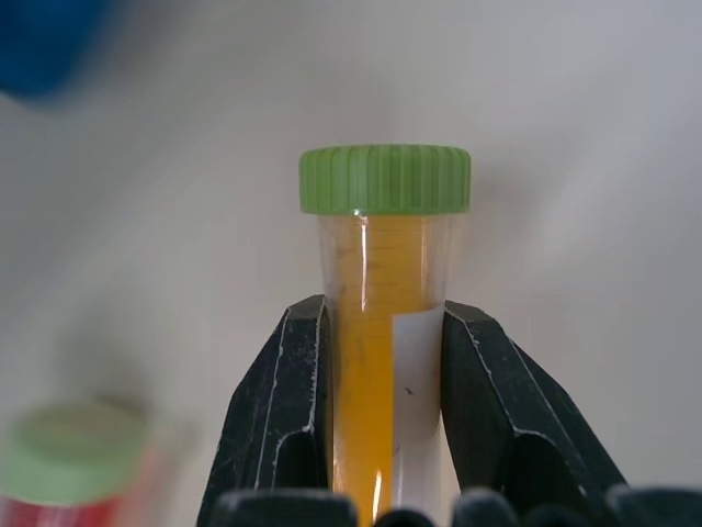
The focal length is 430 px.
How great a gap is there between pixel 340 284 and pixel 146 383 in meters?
0.098

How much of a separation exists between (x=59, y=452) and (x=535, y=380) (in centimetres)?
12.8

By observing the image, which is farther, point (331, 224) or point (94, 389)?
point (94, 389)

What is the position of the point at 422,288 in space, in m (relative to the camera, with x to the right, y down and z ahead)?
(0.014, 0.005, 0.081)

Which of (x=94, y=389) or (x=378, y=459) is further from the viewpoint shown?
(x=94, y=389)

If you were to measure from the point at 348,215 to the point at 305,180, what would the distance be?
0.043 ft

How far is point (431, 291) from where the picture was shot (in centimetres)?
8.3

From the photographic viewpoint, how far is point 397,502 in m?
0.088

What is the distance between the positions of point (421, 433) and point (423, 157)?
0.053 meters

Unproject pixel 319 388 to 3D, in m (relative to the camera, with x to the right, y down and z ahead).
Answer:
(-0.004, 0.019, 0.064)

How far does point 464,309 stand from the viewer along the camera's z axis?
8.9cm

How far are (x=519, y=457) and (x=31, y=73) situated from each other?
16.8 cm

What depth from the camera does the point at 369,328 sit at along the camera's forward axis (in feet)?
0.265

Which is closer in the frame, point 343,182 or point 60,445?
point 343,182

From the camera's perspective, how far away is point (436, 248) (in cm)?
8.5

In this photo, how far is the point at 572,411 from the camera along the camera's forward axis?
0.062 meters

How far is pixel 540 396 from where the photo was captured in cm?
6.3

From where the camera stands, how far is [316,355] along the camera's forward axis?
0.071m

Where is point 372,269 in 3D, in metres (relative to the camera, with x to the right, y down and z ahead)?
(0.004, 0.001, 0.080)

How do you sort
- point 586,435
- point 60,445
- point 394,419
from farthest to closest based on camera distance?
point 60,445
point 394,419
point 586,435

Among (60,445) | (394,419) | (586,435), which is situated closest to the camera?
(586,435)

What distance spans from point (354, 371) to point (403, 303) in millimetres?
16

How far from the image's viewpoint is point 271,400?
0.204 feet
